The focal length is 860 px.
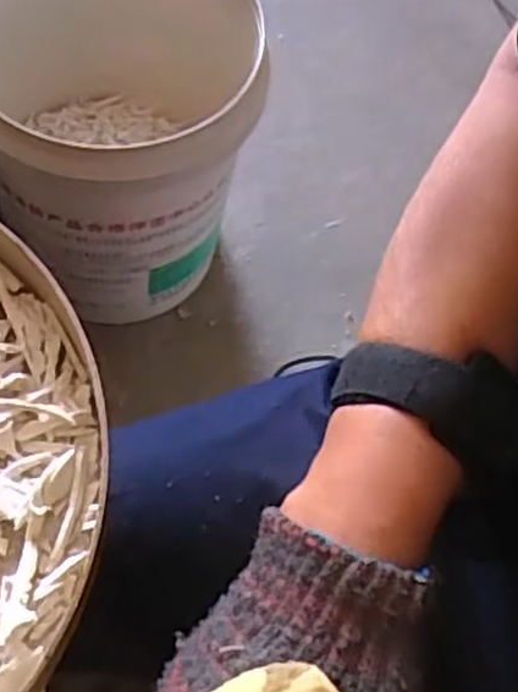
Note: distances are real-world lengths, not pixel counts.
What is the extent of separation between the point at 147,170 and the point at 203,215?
0.491 ft

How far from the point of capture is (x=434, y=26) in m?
1.268

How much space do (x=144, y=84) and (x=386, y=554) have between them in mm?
805

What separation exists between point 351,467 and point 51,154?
1.645 feet

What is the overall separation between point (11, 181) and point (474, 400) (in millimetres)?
592

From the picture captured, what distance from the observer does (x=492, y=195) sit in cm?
31.9

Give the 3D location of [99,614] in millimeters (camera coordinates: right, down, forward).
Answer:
(-79, 132, 419)

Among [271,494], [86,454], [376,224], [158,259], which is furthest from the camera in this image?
[376,224]

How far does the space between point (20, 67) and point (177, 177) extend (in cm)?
28.2

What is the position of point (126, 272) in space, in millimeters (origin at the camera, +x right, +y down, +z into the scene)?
(-142, -78, 898)

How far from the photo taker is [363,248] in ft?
3.592

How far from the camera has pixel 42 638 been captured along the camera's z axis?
0.341 m

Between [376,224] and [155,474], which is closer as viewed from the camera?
[155,474]

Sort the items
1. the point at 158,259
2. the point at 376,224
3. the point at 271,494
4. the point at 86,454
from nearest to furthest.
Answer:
the point at 86,454
the point at 271,494
the point at 158,259
the point at 376,224

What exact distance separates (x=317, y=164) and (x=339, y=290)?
19.0 cm

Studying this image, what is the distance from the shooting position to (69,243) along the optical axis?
0.856 metres

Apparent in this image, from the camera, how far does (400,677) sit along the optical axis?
27.3 cm

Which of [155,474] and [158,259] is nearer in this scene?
[155,474]

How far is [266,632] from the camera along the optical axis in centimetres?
28.4

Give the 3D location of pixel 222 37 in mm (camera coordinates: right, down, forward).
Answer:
(-42, -339, 944)

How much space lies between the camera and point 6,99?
941 mm

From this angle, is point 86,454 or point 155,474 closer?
point 86,454

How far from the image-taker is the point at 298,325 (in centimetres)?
104.5
